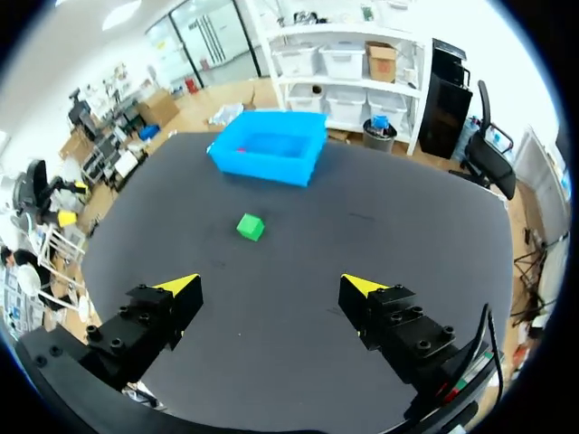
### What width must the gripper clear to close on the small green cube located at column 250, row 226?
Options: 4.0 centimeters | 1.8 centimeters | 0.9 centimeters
4.0 centimeters

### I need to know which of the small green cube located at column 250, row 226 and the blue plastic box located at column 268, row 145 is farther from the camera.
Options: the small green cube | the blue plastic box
the blue plastic box

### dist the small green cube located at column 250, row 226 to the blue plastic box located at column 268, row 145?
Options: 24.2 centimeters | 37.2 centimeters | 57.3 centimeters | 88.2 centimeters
24.2 centimeters

